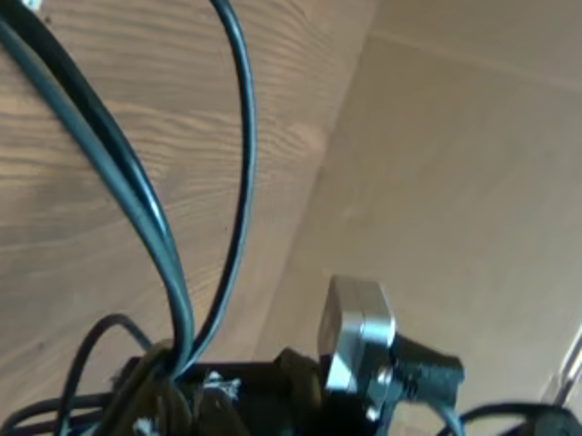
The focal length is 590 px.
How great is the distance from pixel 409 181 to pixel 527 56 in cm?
22.9

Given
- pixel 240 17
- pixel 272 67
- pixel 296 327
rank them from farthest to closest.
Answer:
1. pixel 296 327
2. pixel 272 67
3. pixel 240 17

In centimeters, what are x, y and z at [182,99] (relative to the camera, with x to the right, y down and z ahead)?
(-8.3, -9.0, 43.6)

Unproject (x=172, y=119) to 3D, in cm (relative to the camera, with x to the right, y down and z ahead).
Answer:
(-9.0, -7.4, 43.0)

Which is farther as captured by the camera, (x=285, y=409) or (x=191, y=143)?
(x=191, y=143)

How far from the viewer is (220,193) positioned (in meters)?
0.588

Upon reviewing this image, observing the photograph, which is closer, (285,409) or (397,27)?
(285,409)

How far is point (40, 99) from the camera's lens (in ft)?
0.937

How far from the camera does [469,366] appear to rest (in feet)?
3.077

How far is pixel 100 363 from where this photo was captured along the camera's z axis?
46.8 centimetres

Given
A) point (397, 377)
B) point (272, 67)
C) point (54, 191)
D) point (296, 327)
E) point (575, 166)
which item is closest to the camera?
point (397, 377)

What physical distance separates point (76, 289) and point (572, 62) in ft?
2.430

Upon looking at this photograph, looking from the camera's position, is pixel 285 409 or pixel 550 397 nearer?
pixel 285 409

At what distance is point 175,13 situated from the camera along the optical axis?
37.9cm

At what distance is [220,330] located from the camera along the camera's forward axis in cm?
78.0

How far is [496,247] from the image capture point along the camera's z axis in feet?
2.972

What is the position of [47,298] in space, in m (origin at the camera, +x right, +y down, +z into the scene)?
(-0.158, 0.052, 0.361)

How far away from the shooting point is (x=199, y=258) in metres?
0.596

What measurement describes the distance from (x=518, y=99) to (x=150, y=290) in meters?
0.610

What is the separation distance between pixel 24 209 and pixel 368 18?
2.290ft

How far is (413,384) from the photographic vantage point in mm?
256

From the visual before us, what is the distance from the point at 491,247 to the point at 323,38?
1.328ft

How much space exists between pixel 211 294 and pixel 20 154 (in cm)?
41.5
